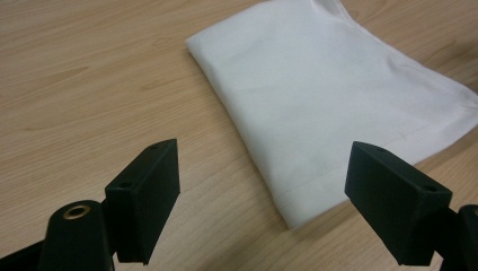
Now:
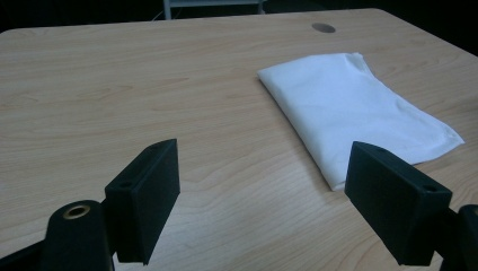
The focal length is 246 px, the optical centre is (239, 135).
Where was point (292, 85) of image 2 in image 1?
[230, 57]
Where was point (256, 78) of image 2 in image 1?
[186, 51]
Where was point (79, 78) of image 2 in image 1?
out of view
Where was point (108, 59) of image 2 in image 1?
out of view
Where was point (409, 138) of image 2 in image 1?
[409, 116]
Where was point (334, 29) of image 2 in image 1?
out of view
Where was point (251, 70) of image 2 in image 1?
[181, 39]
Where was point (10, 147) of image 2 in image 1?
out of view
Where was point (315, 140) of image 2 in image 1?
[262, 149]
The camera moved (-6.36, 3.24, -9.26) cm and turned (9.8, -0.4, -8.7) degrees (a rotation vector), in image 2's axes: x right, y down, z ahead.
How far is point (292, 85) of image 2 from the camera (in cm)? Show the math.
Same point in image 1: (230, 57)
Lens distortion: small
Without the rotation = (230, 57) rotated by (-9.8, 0.4, 8.7) degrees = (240, 101)
Disparity in x = 240 - 292 = -52 px
Pixels from centre = 240 - 239 = 1 px
Depth = (focal length × move right - pixels from centre × move ahead) / disparity = (246 × (-6.36) - 1 × (-9.26)) / (-52) = (-1564.56 - (-9.26)) / (-52) = -1555.3 / (-52) = 29.9 cm
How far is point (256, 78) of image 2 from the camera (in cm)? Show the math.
Same point in image 1: (186, 51)
Lens distortion: small
Without the rotation = (186, 51) rotated by (-9.8, 0.4, 8.7) degrees = (200, 89)
Disparity in x = 200 - 256 = -56 px
Pixels from centre = 200 - 239 = -39 px
Depth = (focal length × move right - pixels from centre × move ahead) / disparity = (246 × (-6.36) - (-39) × (-9.26)) / (-56) = (-1564.56 - 361.14) / (-56) = -1925.7 / (-56) = 34.4 cm
